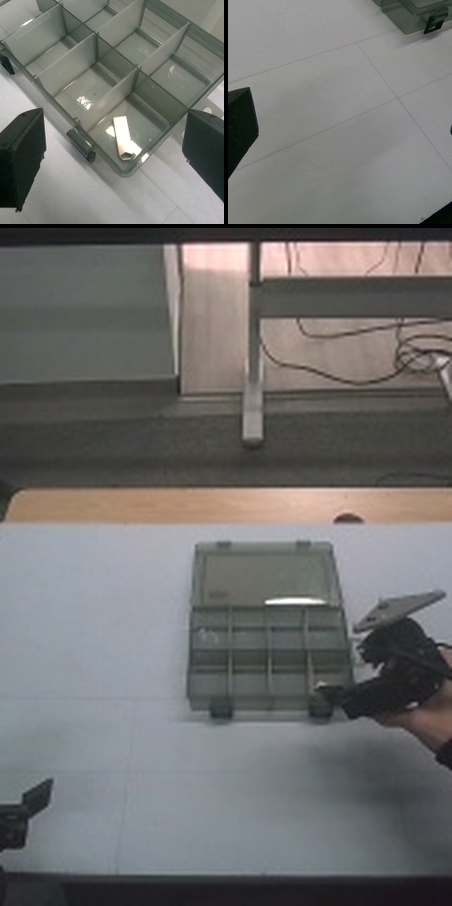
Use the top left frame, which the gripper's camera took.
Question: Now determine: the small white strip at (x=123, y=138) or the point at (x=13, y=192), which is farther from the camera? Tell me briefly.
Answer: The farther one is the small white strip at (x=123, y=138).

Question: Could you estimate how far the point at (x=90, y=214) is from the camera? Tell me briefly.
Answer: Maybe 15.6cm.

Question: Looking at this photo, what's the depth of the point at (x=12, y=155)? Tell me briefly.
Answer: Roughly 6.2cm from the viewpoint.

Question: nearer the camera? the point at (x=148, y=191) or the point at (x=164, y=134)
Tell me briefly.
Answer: The point at (x=164, y=134), I think.

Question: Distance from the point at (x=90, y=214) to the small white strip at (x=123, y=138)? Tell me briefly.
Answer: I get 6.5cm.

